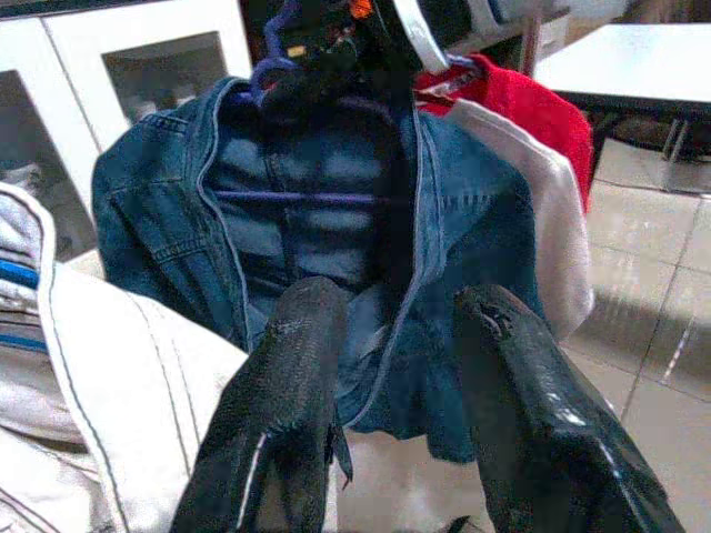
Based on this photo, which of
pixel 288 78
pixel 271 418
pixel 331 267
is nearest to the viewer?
pixel 271 418

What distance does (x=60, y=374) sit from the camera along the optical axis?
0.133 meters

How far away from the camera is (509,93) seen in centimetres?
35.8

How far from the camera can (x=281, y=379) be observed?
0.066 metres

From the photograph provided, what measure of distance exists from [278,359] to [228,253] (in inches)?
9.54

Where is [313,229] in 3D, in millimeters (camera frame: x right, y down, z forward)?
(-34, -29, 352)

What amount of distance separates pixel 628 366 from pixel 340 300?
113.8 cm

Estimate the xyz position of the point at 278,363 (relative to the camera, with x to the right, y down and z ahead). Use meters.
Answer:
(-0.012, 0.015, 0.068)

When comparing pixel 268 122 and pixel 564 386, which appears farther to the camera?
pixel 268 122

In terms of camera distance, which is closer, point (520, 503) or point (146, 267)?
point (520, 503)

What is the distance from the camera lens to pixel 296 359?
6.9 cm

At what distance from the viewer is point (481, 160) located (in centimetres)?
33.1

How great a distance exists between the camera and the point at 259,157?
12.74 inches

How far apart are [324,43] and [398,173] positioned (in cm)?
11.6

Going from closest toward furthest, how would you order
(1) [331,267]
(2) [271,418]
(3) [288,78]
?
(2) [271,418]
(3) [288,78]
(1) [331,267]

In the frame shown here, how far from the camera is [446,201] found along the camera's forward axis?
319mm

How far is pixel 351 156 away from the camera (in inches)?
12.72

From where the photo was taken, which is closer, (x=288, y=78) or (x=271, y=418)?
(x=271, y=418)

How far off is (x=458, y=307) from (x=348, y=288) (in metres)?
0.286

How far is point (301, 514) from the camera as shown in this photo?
0.218 ft

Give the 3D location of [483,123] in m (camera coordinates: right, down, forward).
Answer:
(0.091, -0.103, 0.323)

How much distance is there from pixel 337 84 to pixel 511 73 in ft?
0.559

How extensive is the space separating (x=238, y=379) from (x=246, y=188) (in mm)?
284
